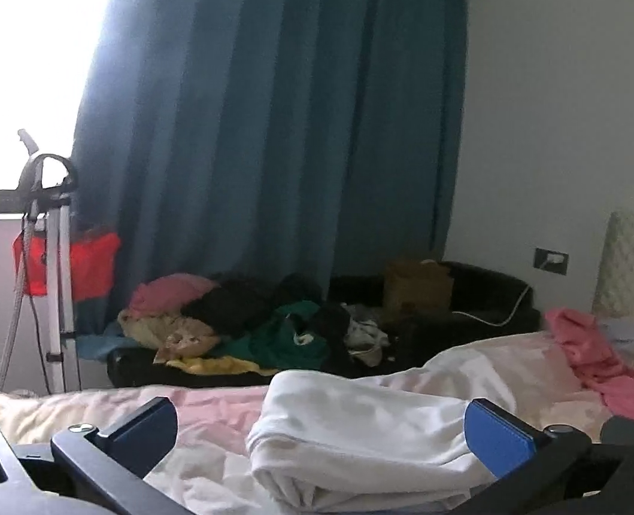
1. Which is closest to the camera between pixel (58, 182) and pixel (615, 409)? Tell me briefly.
That would be pixel (615, 409).
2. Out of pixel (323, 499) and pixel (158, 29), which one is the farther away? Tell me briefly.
Pixel (158, 29) is the more distant one.
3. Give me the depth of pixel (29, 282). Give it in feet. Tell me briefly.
Somewhere near 4 feet.
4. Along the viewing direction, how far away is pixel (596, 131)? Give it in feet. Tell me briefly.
It's 5 feet away.
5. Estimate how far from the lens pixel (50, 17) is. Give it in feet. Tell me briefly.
It's about 4 feet away.
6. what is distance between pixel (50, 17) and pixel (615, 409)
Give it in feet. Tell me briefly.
Roughly 7 feet in a straight line.
